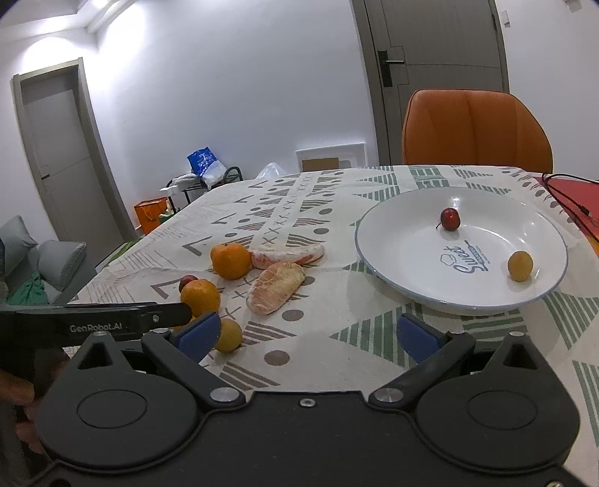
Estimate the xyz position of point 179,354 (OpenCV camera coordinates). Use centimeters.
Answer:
(-3.8, 3.1, 7.1)

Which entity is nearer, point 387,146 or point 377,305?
point 377,305

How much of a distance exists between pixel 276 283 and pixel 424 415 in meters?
0.213

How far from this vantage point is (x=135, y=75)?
1.712 metres

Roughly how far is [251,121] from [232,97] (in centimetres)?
23.5

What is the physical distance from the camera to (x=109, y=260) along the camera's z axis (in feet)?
7.170

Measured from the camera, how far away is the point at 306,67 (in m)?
1.474

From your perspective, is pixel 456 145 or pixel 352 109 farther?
pixel 352 109

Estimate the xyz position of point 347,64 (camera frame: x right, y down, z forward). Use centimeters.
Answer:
(23.8, -109.1, 140.2)

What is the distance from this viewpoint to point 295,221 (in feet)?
1.262

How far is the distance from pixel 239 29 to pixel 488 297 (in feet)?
6.576

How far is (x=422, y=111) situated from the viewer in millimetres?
647

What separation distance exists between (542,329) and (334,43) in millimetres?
1747

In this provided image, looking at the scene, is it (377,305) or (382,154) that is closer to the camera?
(377,305)

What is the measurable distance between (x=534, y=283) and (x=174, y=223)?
556mm

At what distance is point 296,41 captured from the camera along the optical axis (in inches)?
54.42

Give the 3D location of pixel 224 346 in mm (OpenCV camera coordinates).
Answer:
(-65, 77, 201)

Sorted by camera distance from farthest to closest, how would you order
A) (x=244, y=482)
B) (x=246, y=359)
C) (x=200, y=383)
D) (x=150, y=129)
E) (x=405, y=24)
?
(x=150, y=129)
(x=405, y=24)
(x=246, y=359)
(x=200, y=383)
(x=244, y=482)

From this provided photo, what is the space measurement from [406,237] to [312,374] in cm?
17.8

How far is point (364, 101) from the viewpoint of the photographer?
4.928 feet

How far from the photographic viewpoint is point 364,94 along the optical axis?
147.8cm

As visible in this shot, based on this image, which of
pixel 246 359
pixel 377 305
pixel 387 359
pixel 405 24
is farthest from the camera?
pixel 405 24

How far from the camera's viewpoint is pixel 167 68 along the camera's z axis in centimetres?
163.9
